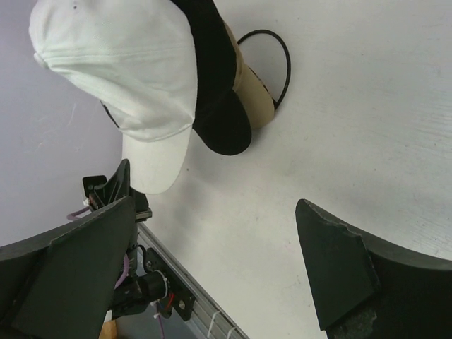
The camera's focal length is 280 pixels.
1. If the hand keeps moving straight where it points, how far until the fingertips are level with the tan cap at x=256, y=106?
about 218 mm
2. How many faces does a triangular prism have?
Five faces
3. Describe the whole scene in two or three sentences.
A pale, plain surface fills most of the view, with headwear in white, black and tan grouped together near the top left. Two dark gripper fingers reach in from the bottom corners. At the lower left, beyond the edge of the surface, there is a jumble of dark equipment and cables.
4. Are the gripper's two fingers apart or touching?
Apart
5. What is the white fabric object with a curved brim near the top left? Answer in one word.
Cap
6. Which side would I find the tan cap at x=256, y=106 on relative to my fingers, left or right?
right
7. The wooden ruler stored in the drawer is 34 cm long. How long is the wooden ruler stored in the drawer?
The wooden ruler is 34 cm long.
